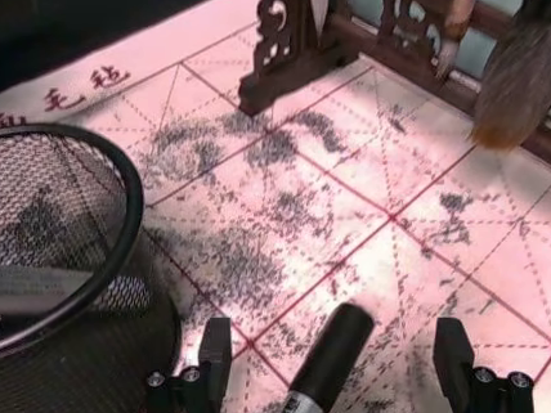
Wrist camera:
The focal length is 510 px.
Q: How far from the camera would you say point 224,358 is? Reply in plain English.
A: About 15.0cm.
Q: Determine whether point 259,120 is positioned at a distance of less than 44cm from the camera. Answer yes or no.
A: Yes
Q: Tell me the distance between point 428,192 and point 224,358. Reply in plain English.
A: Roughly 17.5cm.
Q: From this vantage point, how far off is point 373,400? Reply in plain English.
A: Depth: 21.6cm.
